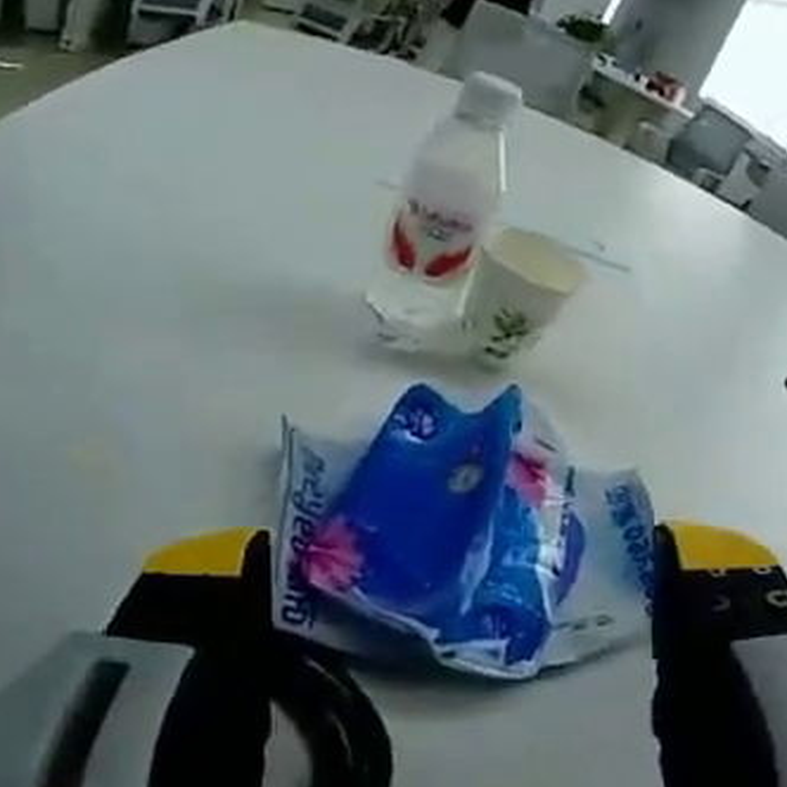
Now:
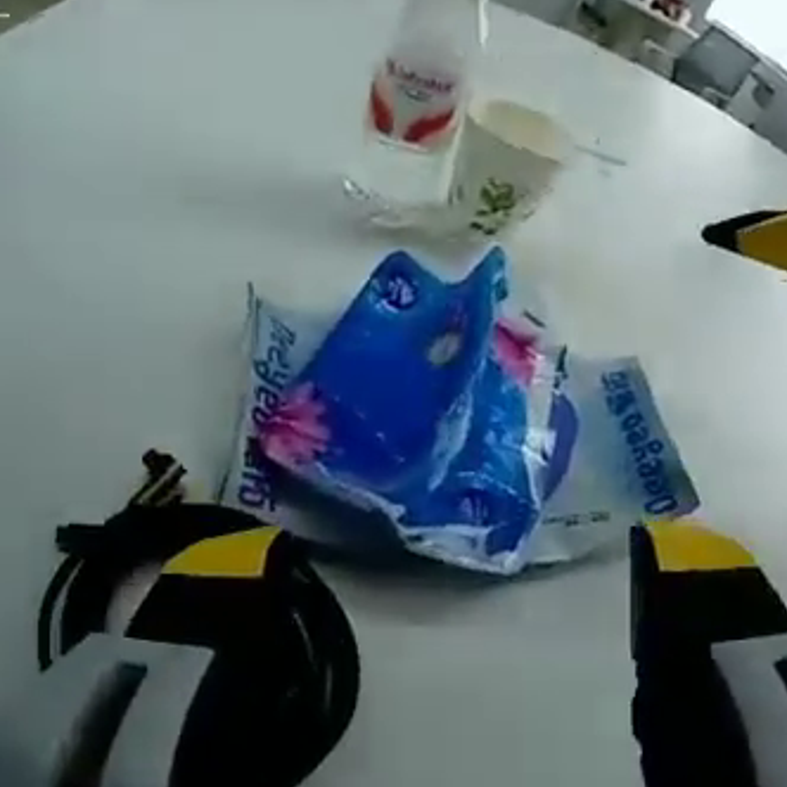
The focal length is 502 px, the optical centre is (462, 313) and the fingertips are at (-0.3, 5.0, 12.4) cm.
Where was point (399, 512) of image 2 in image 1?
[434, 634]
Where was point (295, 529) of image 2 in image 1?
[331, 642]
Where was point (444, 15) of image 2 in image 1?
[465, 155]
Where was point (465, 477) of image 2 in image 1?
[487, 596]
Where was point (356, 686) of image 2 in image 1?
[388, 779]
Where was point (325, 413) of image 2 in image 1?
[359, 541]
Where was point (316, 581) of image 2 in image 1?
[355, 690]
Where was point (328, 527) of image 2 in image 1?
[363, 641]
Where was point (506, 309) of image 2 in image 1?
[520, 438]
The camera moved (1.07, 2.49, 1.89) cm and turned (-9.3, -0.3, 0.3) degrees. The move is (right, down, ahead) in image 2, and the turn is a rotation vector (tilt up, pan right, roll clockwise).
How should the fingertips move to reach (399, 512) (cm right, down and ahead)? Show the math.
Same point in image 1: (434, 634)
Lens distortion: large, but it mostly cancels out here
Without the rotation = (434, 634) rotated by (9.3, 0.3, -0.3) degrees = (440, 529)
Parallax in x = 440 − 399 = 41 px
Pixels from centre = 440 − 462 = -22 px
Depth = (focal length × move right − pixels from centre × move ahead) / parallax = (502 × 1.07 − (-22) × 1.89) / 41 = (537.14 − (-41.58)) / 41 = 578.72 / 41 = 14.1 cm
Right of the camera ≈ -1.9 cm
Down from the camera ≈ 6.0 cm
From the fingertips = (right, down, depth) − fingertips = (-1.9, 6.0, 14.1) − (-0.3, 5.0, 12.4) = (-1.6, 1.0, 1.7) cm
Between the fingers? no
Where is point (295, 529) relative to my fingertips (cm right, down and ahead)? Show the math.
Same point in image 1: (331, 642)
Lens distortion: too large to triangulate
Depth by eye ≈ 15.9 cm
Right of the camera ≈ -5.9 cm
Down from the camera ≈ 7.7 cm
From the fingertips = (right, down, depth) − fingertips = (-5.9, 7.7, 15.9) − (-0.3, 5.0, 12.4) = (-5.6, 2.7, 3.5) cm
Between the fingers? no
